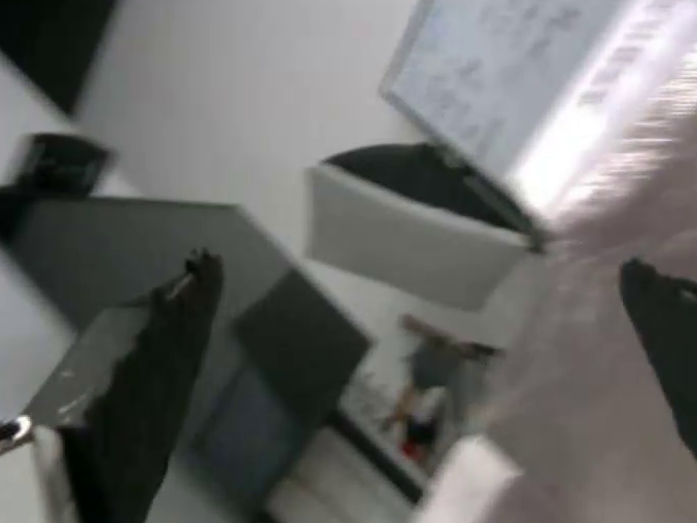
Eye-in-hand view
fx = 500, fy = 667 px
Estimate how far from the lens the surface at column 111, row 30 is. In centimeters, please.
320.6 cm.
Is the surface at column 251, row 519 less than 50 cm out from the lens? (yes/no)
No.
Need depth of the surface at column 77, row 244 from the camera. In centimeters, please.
85.3 cm.
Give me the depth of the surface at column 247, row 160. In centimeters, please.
304.0 cm.
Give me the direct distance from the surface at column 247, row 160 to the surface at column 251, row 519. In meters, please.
2.394 m.
